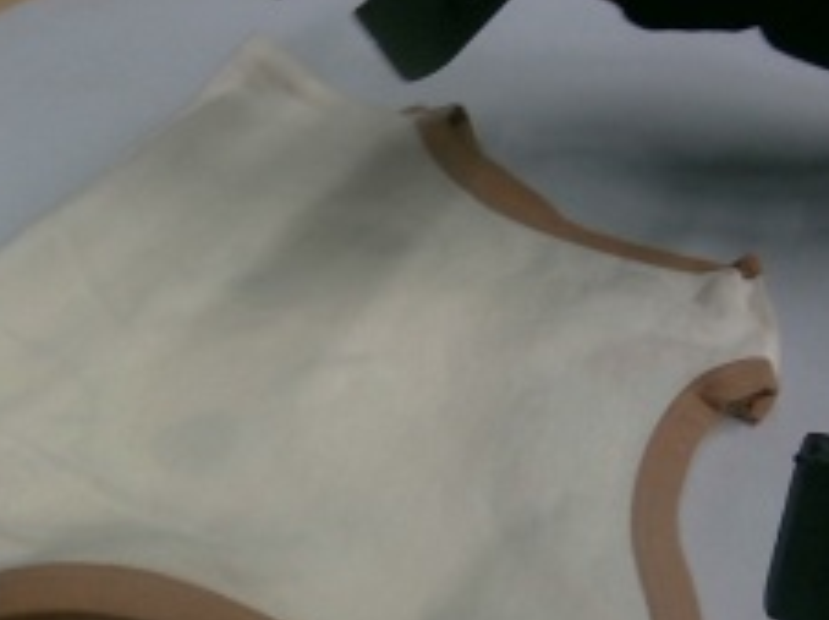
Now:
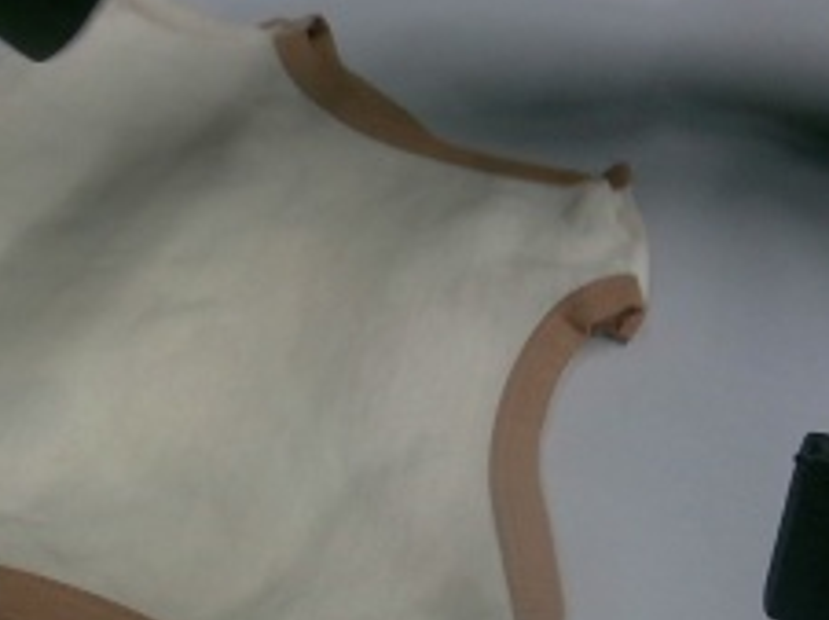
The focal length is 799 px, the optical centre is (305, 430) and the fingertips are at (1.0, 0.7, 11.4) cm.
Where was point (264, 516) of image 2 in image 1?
[420, 556]
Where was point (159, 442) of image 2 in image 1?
[321, 480]
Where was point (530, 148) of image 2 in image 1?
[661, 234]
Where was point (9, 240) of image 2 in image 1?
[177, 289]
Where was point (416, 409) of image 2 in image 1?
[561, 468]
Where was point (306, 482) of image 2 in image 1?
[459, 528]
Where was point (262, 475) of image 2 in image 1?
[418, 517]
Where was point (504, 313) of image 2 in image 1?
[642, 387]
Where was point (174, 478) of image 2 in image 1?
[334, 514]
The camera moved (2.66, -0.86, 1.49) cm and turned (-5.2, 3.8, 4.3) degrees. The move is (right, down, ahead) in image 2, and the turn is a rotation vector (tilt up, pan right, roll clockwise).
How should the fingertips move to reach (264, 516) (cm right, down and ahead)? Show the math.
Same point in image 1: (420, 556)
Lens distortion: small
Without the rotation = (420, 556) rotated by (5.2, -3.8, -4.3) degrees = (372, 475)
Parallax in x = 372 − 264 = 108 px
Pixels from centre = 372 − 305 = 67 px
Depth = (focal length × move right − pixels from centre × move ahead) ÷ parallax = (799 × 2.66 − 67 × 1.49) ÷ 108 = (2125.34 − 99.83) ÷ 108 = 2025.51 ÷ 108 = 18.8 cm
Right of the camera = (x − centre x) × depth ÷ focal length = (264 − 305) × 18.8 ÷ 799 = -1.0 cm
Down from the camera = (y − centre y) × depth ÷ focal length = (516 − 430) × 18.8 ÷ 799 = 2.0 cm
From the fingertips = (right, down, depth) − fingertips = (-1.0, 2.0, 18.8) − (1.0, 0.7, 11.4) = (-2.0, 1.3, 7.4) cm
Between the fingers? no
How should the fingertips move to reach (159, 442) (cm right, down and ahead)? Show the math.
Same point in image 1: (321, 480)
Lens distortion: small
Without the rotation = (321, 480) rotated by (5.2, -3.8, -4.3) degrees = (269, 408)
Parallax in x = 269 − 159 = 110 px
Pixels from centre = 269 − 305 = -36 px
Depth = (focal length × move right − pixels from centre × move ahead) ÷ parallax = (799 × 2.66 − (-36) × 1.49) ÷ 110 = (2125.34 − (-53.64)) ÷ 110 = 2178.98 ÷ 110 = 19.8 cm
Right of the camera = (x − centre x) × depth ÷ focal length = (159 − 305) × 19.8 ÷ 799 = -3.6 cm
Down from the camera = (y − centre y) × depth ÷ focal length = (442 − 430) × 19.8 ÷ 799 = 0.3 cm
From the fingertips = (right, down, depth) − fingertips = (-3.6, 0.3, 19.8) − (1.0, 0.7, 11.4) = (-4.6, -0.4, 8.4) cm
Between the fingers? no
